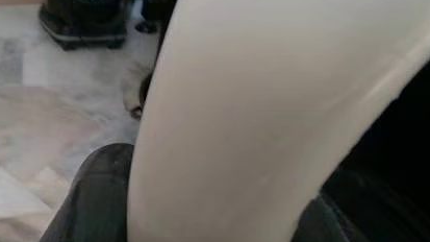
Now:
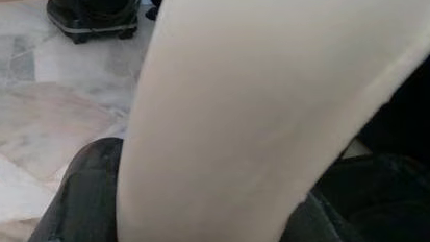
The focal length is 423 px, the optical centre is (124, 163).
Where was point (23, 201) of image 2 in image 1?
[2, 200]
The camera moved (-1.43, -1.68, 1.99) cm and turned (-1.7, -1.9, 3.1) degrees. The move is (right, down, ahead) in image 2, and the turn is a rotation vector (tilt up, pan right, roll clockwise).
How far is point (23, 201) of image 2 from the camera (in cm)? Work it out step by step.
Match in image 1: (2, 200)
Lens distortion: small
Corrected for the turn = (2, 200) rotated by (1.7, 1.9, -3.1) degrees = (19, 193)
Shift in y = 193 − 201 = -8 px, too small to triangulate
Depth by eye ≈ 97.9 cm
